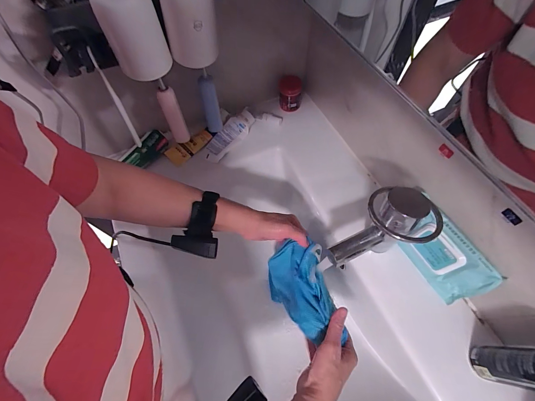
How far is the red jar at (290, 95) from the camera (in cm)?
65.0
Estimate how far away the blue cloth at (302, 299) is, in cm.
45.6
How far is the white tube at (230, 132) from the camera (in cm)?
59.6
